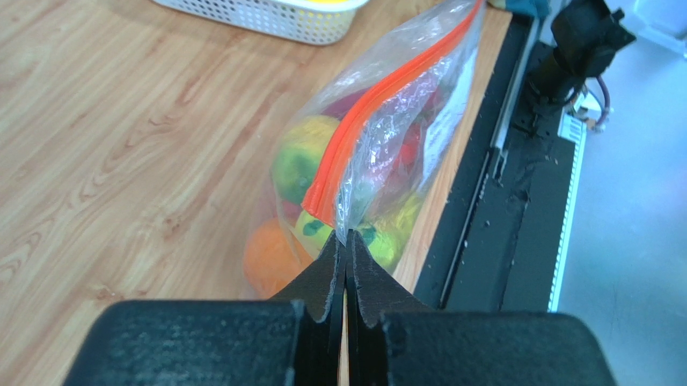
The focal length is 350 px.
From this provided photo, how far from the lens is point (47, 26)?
1.484 ft

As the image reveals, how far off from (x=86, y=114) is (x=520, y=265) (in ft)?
1.83

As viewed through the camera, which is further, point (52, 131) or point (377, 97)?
point (52, 131)

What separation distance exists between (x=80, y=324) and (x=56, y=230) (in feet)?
0.34

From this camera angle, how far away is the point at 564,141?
51.6 cm

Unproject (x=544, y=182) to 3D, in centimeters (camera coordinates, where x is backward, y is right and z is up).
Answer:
(-48.1, 27.2, 2.0)

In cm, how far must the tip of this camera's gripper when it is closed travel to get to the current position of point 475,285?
31.2

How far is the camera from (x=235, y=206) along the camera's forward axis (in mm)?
401

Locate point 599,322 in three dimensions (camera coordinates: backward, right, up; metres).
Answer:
(-0.416, 0.304, -0.152)

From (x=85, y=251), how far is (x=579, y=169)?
630mm

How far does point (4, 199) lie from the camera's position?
36.3 centimetres

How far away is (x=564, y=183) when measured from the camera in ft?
1.59

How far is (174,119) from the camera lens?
1.413 ft

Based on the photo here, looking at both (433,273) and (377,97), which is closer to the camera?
(377,97)

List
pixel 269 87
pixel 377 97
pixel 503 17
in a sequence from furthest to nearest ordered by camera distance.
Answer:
pixel 503 17, pixel 269 87, pixel 377 97

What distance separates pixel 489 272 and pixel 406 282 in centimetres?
10.5

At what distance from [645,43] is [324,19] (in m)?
0.63

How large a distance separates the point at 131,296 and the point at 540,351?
0.40 metres

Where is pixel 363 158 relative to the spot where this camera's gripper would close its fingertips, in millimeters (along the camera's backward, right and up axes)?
(-2, 7, 35)

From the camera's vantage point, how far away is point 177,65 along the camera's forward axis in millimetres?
463

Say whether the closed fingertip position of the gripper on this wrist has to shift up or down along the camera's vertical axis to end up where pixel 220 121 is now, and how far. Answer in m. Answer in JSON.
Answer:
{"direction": "up", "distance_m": 0.113}

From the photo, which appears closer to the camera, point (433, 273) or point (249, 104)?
point (433, 273)

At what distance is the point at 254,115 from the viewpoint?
452 millimetres

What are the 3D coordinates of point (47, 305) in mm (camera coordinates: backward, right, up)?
(-332, -290, -105)

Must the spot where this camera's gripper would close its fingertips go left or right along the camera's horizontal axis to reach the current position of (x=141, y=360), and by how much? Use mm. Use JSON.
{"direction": "left", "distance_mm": 17}

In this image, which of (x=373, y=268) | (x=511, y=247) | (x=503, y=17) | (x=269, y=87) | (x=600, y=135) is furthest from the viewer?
(x=503, y=17)

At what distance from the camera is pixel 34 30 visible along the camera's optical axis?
44.7cm
